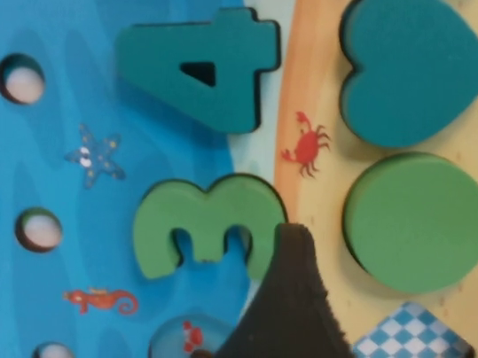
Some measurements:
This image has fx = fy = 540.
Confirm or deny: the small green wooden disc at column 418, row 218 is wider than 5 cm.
no
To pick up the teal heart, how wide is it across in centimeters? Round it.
3 cm
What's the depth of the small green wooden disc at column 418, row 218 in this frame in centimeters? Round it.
13 cm
